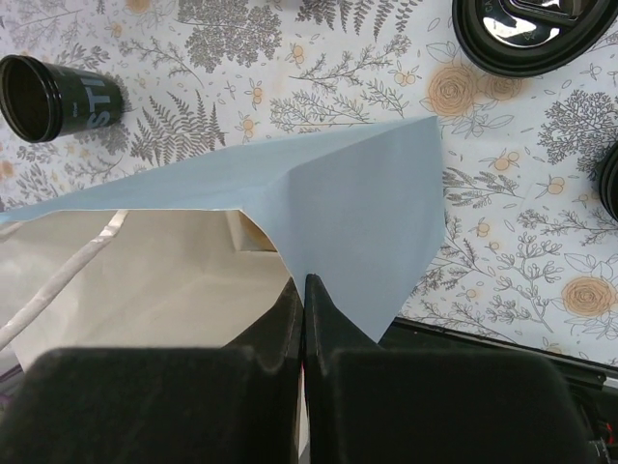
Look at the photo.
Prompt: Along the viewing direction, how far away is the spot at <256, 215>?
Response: 12.3 cm

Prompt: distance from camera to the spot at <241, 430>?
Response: 3.4 cm

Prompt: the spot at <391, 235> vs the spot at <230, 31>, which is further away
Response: The spot at <230, 31>

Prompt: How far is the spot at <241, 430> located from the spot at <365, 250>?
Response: 17.6 cm

